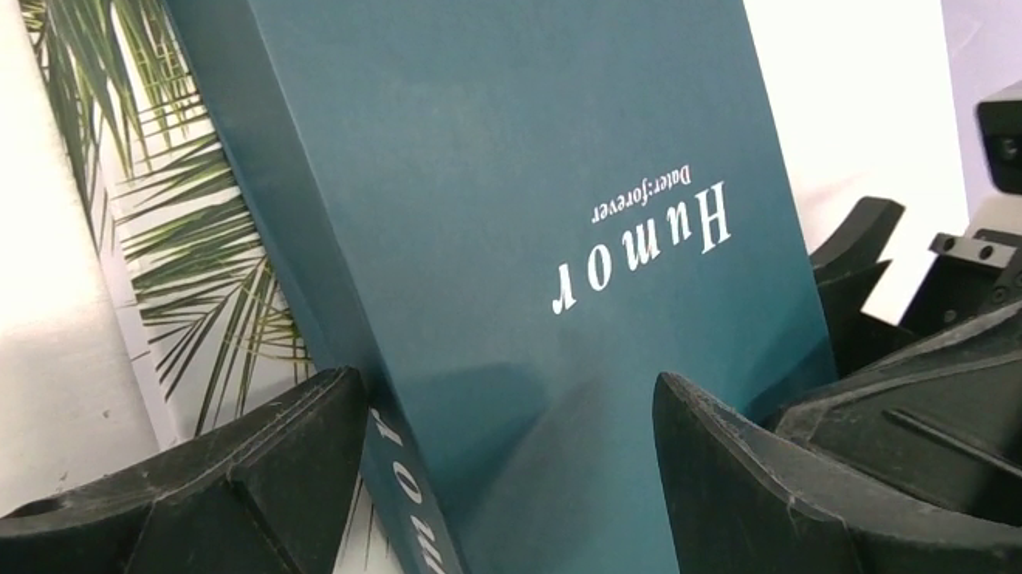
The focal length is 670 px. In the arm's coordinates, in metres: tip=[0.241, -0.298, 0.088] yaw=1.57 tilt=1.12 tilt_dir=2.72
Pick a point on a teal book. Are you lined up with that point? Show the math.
Teal book: pixel (483, 88)
Where the gripper would land, going straight down: (496, 383)
Gap right in the picture ≈ -0.006 m
Gap up in the picture ≈ 0.066 m
Picture right, in the arm's axes = (cos(yaw), sin(yaw)) = (cos(1.57), sin(1.57)) = (0.001, 1.000)
Picture up, in the arm's axes = (-sin(yaw), cos(yaw)) = (-1.000, 0.001)
Move = gap right × picture right + gap up × picture up = -0.006 × (0.001, 1.000) + 0.066 × (-1.000, 0.001) = (-0.066, -0.006) m
New position = tip + move = (0.241, -0.298) + (-0.066, -0.006) = (0.175, -0.304) m
Distance to move = √((-0.066)² + (-0.006)²) = 0.066 m
Lined up (within 0.02 m)? 0.066 ≥ 0.02, so no
